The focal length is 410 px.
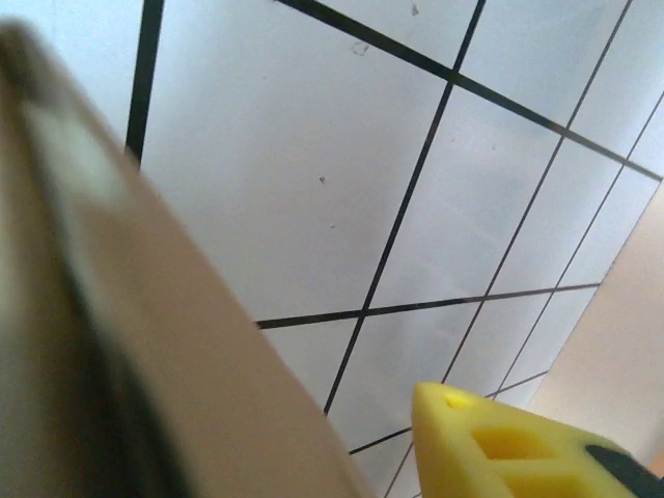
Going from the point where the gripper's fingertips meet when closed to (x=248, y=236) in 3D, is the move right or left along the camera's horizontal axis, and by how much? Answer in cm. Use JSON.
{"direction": "left", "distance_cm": 2.8}

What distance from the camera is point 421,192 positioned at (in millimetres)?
165

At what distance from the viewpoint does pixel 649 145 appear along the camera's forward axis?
285 mm

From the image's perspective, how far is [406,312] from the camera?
0.656ft

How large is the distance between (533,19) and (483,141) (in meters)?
0.048

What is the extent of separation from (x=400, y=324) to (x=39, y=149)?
0.531 feet

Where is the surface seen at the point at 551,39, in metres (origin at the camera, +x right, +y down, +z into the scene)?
(0.091, -0.088, 0.168)

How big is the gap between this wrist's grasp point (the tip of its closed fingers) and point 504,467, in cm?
4.3

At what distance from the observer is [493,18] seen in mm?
144

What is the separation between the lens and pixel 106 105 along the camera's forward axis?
89mm

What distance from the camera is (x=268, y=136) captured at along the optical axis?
11.5 centimetres

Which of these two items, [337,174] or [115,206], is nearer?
[115,206]

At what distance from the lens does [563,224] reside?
0.857 ft

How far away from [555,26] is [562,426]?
0.164 meters

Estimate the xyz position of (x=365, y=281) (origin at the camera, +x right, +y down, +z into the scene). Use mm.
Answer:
(14, 12, 170)

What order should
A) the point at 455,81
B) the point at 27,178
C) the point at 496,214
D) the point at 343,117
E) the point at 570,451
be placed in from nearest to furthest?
the point at 570,451 → the point at 27,178 → the point at 343,117 → the point at 455,81 → the point at 496,214

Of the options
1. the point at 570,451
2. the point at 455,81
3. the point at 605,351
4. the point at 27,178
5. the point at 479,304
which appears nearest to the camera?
the point at 570,451

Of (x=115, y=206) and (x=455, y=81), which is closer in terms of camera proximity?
(x=115, y=206)

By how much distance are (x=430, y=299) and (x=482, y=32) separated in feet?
0.393

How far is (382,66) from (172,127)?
0.066 m

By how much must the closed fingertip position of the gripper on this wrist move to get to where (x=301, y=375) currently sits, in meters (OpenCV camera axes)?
(-0.015, 0.017, 0.081)

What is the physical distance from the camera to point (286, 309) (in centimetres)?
15.1

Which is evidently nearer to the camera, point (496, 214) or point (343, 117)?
point (343, 117)

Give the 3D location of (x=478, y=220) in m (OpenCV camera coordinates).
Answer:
(0.072, -0.016, 0.200)

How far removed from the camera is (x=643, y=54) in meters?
0.219

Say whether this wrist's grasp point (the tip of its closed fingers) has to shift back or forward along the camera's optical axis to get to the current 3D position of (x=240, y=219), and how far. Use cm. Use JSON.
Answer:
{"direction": "forward", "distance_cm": 2.9}

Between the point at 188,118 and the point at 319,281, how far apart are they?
7.6cm
